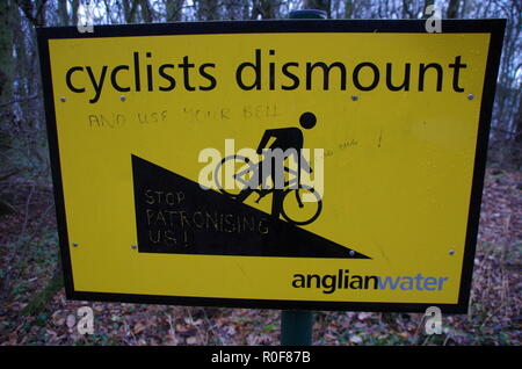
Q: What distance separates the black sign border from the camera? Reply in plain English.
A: Somewhere near 48.3 centimetres.
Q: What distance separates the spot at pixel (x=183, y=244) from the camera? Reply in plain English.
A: Somewhere near 53.9 centimetres.
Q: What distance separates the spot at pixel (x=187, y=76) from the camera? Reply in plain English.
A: Somewhere near 49.9 centimetres.
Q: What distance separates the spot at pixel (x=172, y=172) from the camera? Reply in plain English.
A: Somewhere near 51.9 centimetres.
